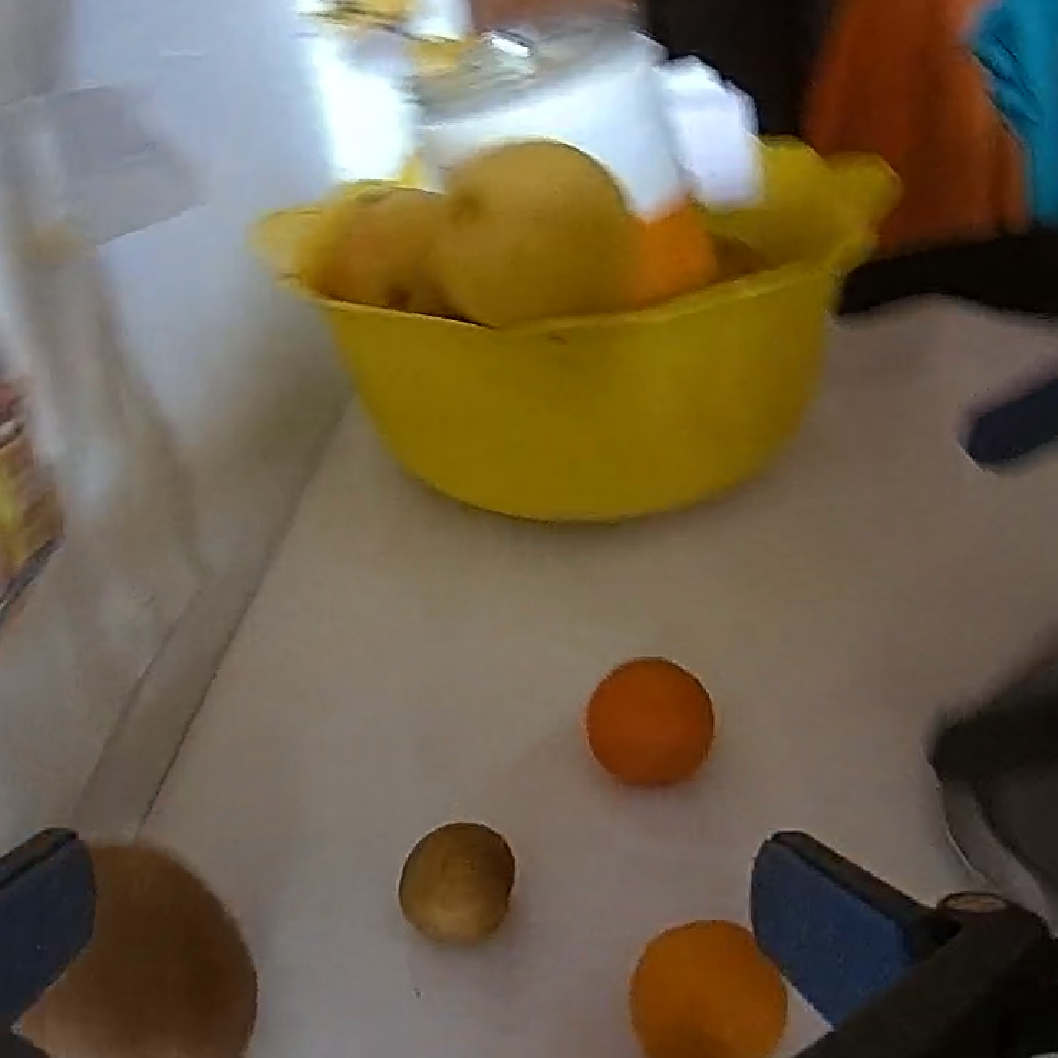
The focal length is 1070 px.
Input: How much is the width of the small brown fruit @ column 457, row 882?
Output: Approx. 1.0 inches
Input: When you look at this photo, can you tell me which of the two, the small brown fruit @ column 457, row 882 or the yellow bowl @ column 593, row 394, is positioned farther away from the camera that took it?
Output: The yellow bowl
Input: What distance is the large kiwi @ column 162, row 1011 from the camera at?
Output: Approx. 7.9 inches
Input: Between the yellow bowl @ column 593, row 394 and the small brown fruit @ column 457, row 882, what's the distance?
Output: Approx. 5.7 inches
